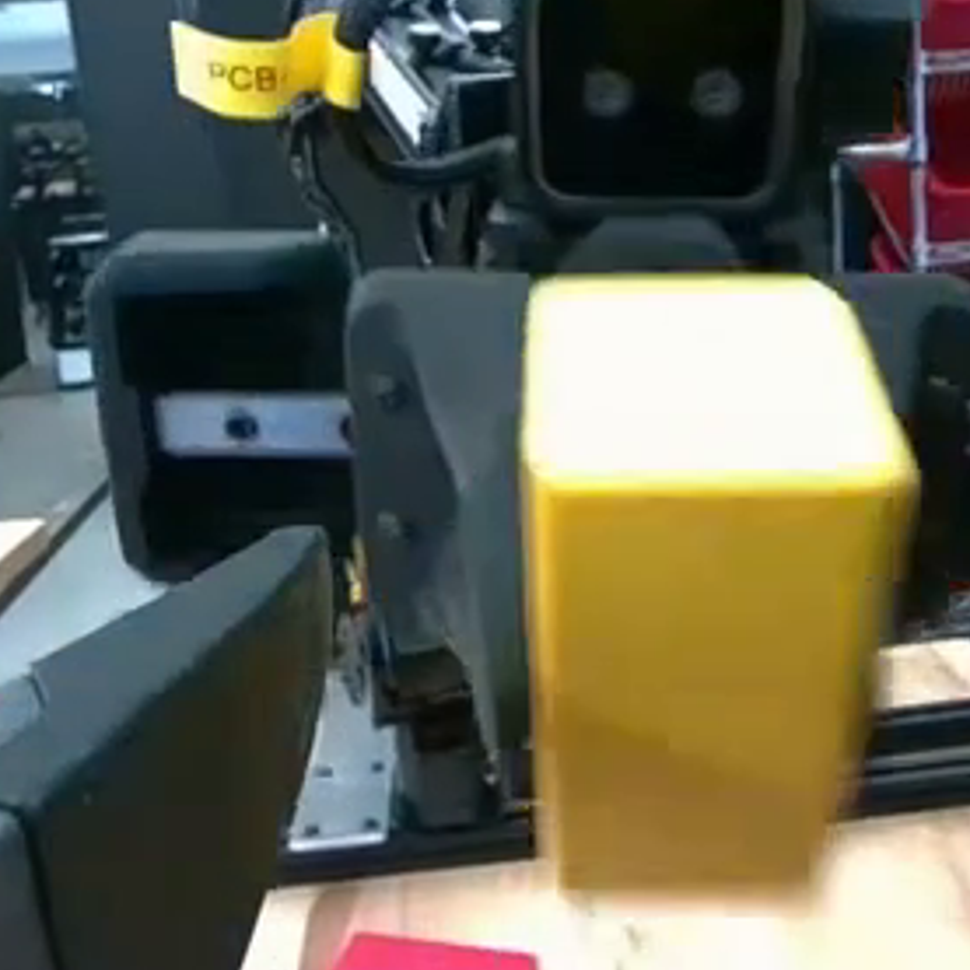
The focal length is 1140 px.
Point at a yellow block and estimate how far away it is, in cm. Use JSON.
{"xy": [716, 460], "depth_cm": 9.9}
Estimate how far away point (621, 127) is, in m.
0.206
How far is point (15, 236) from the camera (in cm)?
495.0
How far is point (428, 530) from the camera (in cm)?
18.8
